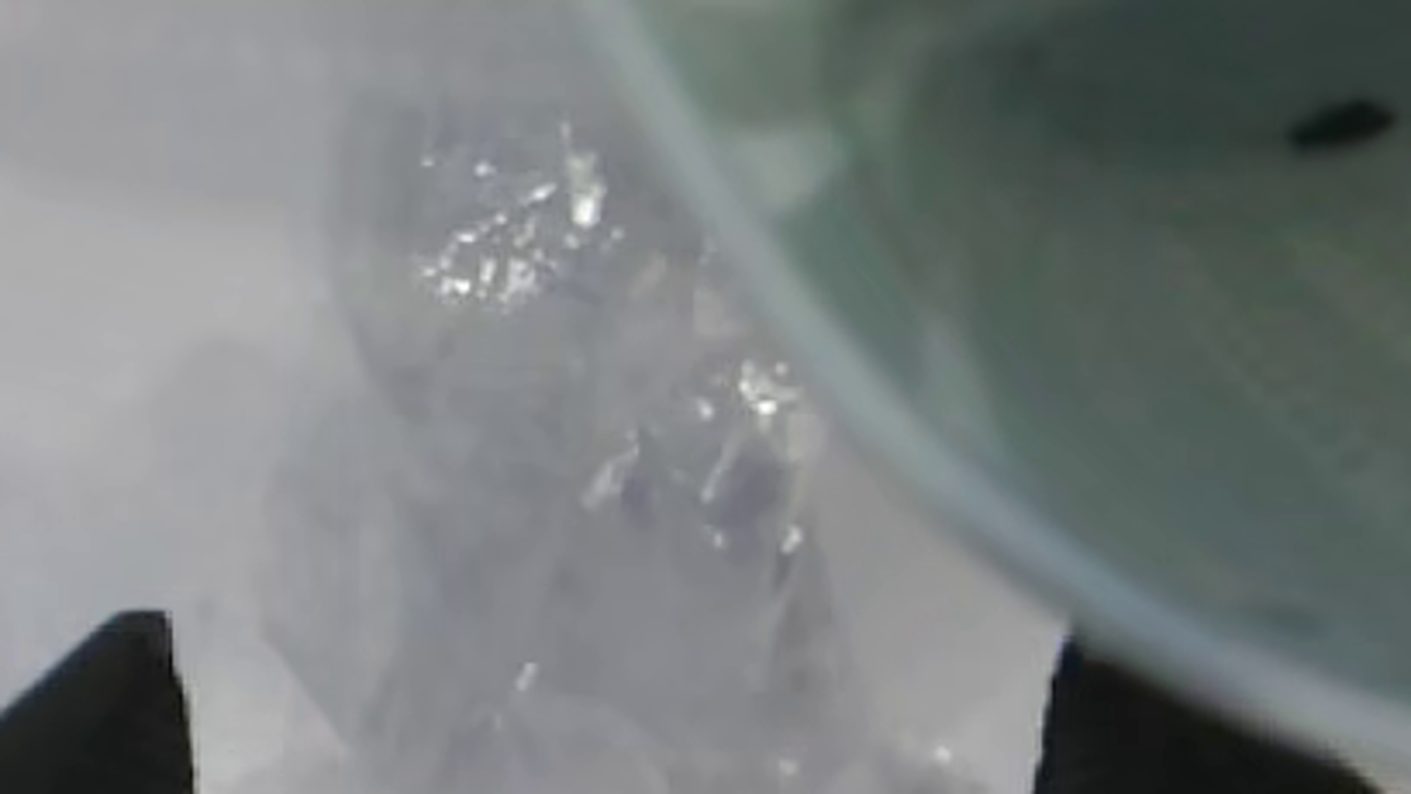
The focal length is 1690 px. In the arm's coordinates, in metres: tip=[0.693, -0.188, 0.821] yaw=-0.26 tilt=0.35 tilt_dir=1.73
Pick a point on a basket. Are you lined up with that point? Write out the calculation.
Basket: at (1167, 160)
Going straight down, the gripper lands at: (645, 551)
Gap right in the image ≈ 0.044 m
Gap up in the image ≈ 0.034 m
Image right, in the arm's axes = (cos(yaw), sin(yaw)) = (cos(-0.26), sin(-0.26)) = (0.966, -0.257)
Image up, in the arm's axes = (-sin(yaw), cos(yaw)) = (0.257, 0.966)
Move = gap right × image right + gap up × image up = 0.044 × (0.966, -0.257) + 0.034 × (0.257, 0.966) = (0.051, 0.022) m
New position = tip + move = (0.693, -0.188) + (0.051, 0.022) = (0.744, -0.166) m
Length of the move = √(0.051² + 0.022²) = 0.056 m
Lined up (within 0.02 m)? 0.056 ≥ 0.02, so no
